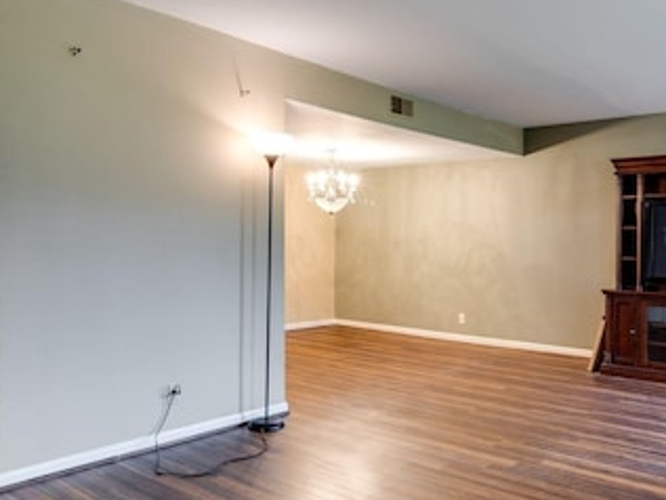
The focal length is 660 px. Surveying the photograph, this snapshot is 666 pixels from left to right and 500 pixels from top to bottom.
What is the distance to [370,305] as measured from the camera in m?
9.30

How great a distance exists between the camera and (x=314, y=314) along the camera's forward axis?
376 inches

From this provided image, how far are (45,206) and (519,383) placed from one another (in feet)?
13.3

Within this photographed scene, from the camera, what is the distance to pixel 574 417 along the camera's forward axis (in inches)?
180

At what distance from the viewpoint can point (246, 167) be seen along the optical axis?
14.6 ft

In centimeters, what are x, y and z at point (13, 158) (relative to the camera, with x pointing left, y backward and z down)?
(155, -344, -44)

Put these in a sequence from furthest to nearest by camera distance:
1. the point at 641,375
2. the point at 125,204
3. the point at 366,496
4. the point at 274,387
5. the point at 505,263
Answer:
the point at 505,263 → the point at 641,375 → the point at 274,387 → the point at 125,204 → the point at 366,496

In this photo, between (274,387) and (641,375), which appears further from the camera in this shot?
(641,375)

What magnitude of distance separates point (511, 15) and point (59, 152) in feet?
8.52

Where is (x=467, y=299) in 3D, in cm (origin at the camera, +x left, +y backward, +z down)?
(-170, -808, 63)

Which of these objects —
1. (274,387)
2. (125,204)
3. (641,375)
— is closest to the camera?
(125,204)

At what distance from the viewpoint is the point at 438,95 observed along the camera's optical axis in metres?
5.92

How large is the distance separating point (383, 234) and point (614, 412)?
485cm

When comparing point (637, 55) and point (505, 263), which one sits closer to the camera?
point (637, 55)

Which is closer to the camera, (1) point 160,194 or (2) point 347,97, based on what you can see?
(1) point 160,194

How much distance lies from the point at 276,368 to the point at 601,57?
10.5 ft

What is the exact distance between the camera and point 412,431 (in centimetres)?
429

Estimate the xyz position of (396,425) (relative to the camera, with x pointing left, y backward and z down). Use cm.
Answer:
(-45, -445, 121)

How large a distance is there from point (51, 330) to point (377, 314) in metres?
6.03

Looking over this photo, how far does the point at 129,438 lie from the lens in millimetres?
3893

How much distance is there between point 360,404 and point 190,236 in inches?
74.8

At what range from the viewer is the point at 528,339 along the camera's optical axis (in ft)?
24.4

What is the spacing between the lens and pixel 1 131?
342cm
